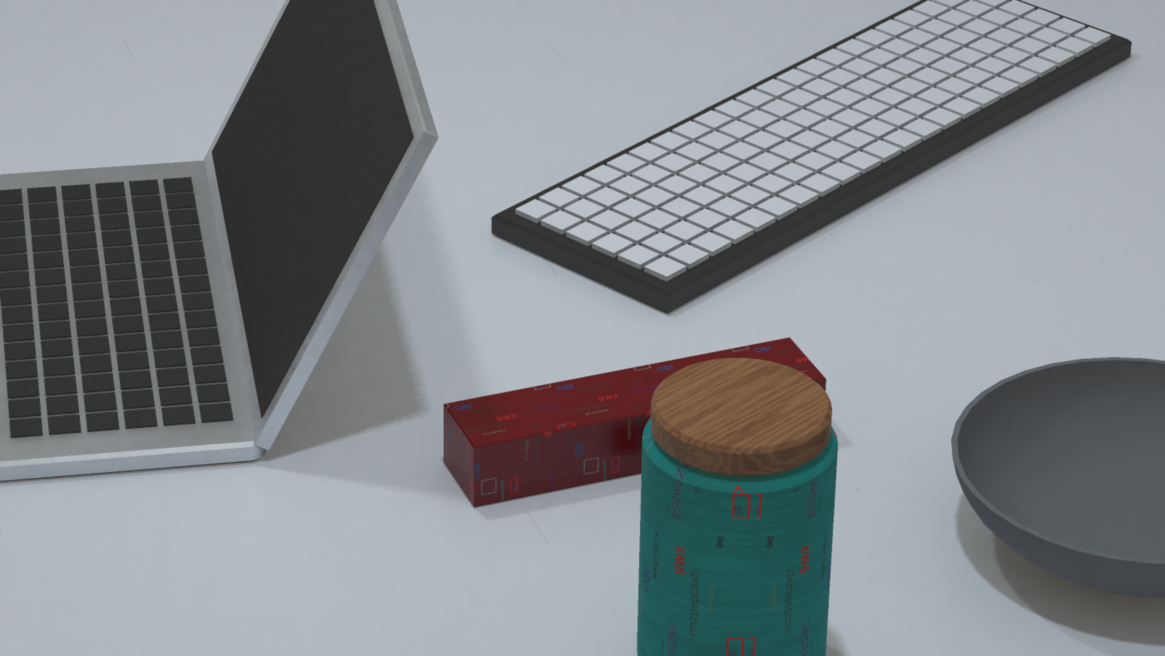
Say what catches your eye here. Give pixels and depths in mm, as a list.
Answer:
- laptop [207,259]: 1950 mm
- keyboard [805,146]: 2065 mm

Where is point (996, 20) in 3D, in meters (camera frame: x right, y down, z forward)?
(0.255, -0.189, 2.214)

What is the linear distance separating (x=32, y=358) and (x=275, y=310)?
13.2 centimetres

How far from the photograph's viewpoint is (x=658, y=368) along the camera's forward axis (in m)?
1.811

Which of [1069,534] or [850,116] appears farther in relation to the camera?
[850,116]

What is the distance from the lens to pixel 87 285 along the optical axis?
192.2 cm

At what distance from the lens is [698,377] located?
1.600 metres

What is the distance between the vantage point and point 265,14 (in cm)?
224.6

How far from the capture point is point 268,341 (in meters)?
1.825

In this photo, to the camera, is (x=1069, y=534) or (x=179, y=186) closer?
(x=1069, y=534)

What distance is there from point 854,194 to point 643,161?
12.2cm

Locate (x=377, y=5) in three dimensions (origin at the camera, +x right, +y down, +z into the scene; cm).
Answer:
(-10.6, -16.6, 185.3)

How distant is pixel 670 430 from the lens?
156.3 cm

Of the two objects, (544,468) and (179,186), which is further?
(179,186)

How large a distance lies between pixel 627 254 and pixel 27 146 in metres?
0.378

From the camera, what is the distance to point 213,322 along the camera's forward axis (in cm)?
188.9

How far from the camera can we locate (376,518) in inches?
69.04

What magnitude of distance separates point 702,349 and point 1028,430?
19.7 centimetres
